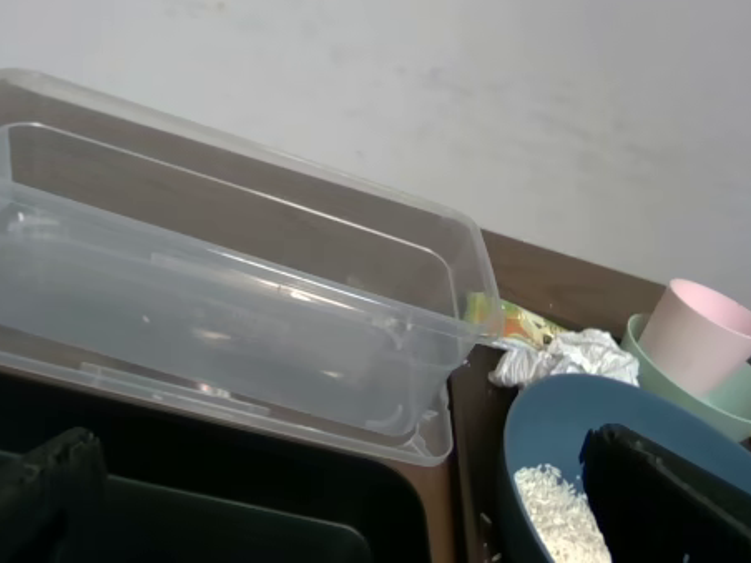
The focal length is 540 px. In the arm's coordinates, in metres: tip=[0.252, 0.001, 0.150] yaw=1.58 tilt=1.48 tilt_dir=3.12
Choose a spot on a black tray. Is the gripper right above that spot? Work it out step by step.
Black tray: pixel (221, 462)
Where the gripper would land: below the picture
Offset right in the picture ≈ -0.011 m
Offset up in the picture ≈ 0.101 m
Picture right, in the arm's axes = (cos(yaw), sin(yaw)) = (cos(1.58), sin(1.58)) = (-0.009, 1.000)
Picture up, in the arm's axes = (-sin(yaw), cos(yaw)) = (-1.000, -0.009)
Move = offset right × picture right + offset up × picture up = -0.011 × (-0.009, 1.000) + 0.101 × (-1.000, -0.009) = (-0.101, -0.012) m
Goal = tip + move = (0.252, 0.001) + (-0.101, -0.012) = (0.151, -0.011) m
Length of the move = √((-0.101)² + (-0.012)²) = 0.102 m
Lined up (within 0.02 m)? 0.102 ≥ 0.02, so no
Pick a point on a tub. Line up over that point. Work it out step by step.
Tub: pixel (173, 281)
Where the gripper would land: below the picture
Offset right in the picture ≈ -0.058 m
Offset up in the picture ≈ 0.158 m
Picture right, in the arm's axes = (cos(yaw), sin(yaw)) = (cos(1.58), sin(1.58)) = (-0.009, 1.000)
Picture up, in the arm's axes = (-sin(yaw), cos(yaw)) = (-1.000, -0.009)
Move = offset right × picture right + offset up × picture up = -0.058 × (-0.009, 1.000) + 0.158 × (-1.000, -0.009) = (-0.157, -0.059) m
Goal = tip + move = (0.252, 0.001) + (-0.157, -0.059) = (0.095, -0.058) m
Length of the move = √((-0.157)² + (-0.059)²) = 0.168 m
Lined up already (within 0.02 m)? 0.168 ≥ 0.02, so no
